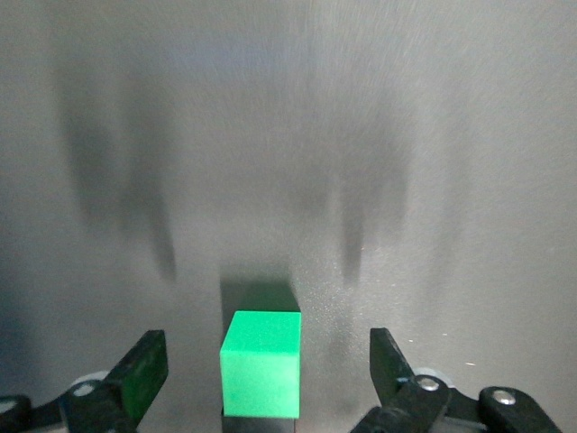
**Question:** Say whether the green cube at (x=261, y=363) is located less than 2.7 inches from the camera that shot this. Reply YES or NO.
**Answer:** NO

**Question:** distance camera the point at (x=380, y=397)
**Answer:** 5.2 inches

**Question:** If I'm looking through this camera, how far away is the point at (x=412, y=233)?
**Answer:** 6.8 inches

